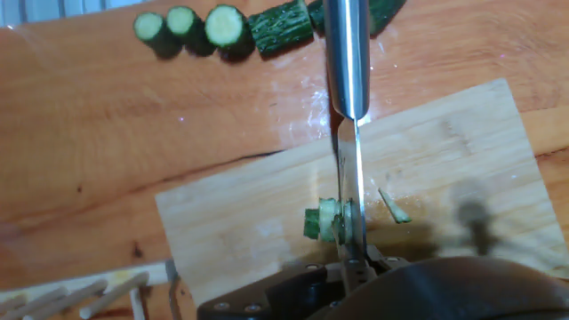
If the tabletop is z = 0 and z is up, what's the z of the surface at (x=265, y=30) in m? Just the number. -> 0.034
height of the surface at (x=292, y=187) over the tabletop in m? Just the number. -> 0.016
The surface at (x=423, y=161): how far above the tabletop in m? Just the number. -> 0.016
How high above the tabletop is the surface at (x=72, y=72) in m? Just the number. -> 0.000
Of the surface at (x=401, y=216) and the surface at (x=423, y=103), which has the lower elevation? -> surface at (x=423, y=103)
